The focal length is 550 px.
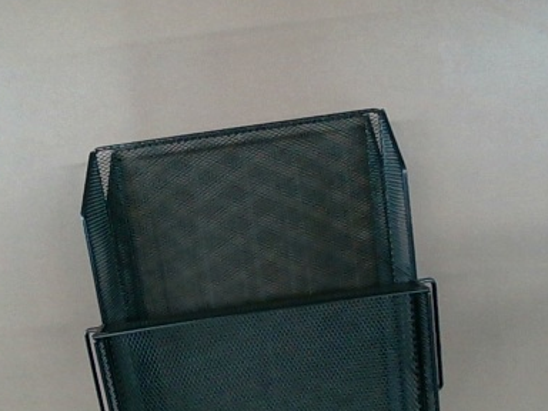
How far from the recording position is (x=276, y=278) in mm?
543

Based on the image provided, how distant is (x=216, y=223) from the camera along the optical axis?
0.535m

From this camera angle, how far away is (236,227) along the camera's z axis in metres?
0.536

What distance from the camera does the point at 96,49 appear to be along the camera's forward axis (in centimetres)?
51.6

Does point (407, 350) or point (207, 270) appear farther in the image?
point (207, 270)

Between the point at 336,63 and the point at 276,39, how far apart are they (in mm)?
60

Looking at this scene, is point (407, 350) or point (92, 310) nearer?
point (407, 350)

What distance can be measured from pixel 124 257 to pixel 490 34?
397 millimetres

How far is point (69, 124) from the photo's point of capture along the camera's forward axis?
520 mm

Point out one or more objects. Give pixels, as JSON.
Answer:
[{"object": "black mesh basket", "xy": [250, 134]}]

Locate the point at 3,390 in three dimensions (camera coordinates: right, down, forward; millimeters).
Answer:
(-281, 191, 538)

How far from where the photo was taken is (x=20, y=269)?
529 mm

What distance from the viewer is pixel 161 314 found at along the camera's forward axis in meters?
0.541

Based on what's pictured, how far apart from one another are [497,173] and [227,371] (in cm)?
32.6

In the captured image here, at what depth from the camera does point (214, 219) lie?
534 mm

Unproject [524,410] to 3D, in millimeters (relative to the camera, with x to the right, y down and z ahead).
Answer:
(261, 214, 573)
